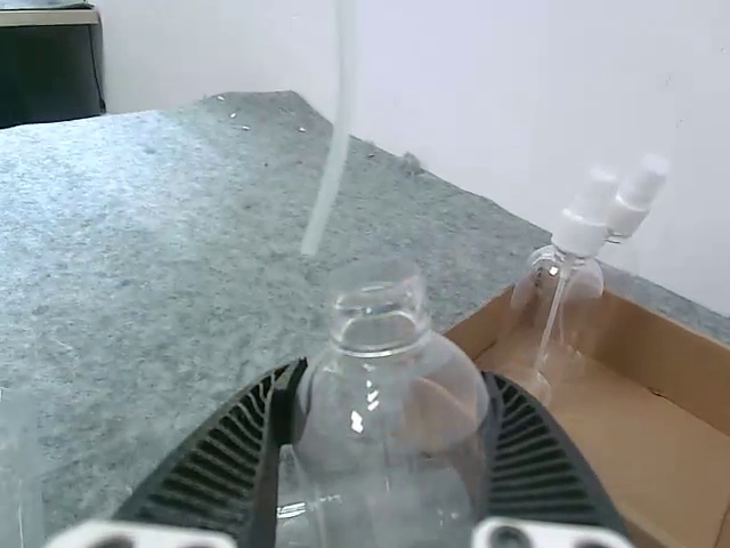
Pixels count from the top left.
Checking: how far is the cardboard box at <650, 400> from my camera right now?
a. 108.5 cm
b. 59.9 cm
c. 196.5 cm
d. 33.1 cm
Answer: d
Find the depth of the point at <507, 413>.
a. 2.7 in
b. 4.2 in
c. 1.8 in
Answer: b
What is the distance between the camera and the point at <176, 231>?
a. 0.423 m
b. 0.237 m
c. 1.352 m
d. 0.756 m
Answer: a
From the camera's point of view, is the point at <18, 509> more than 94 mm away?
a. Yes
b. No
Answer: a
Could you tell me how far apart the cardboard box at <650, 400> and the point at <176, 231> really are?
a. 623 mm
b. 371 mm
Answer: b
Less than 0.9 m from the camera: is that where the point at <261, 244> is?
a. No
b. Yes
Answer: b
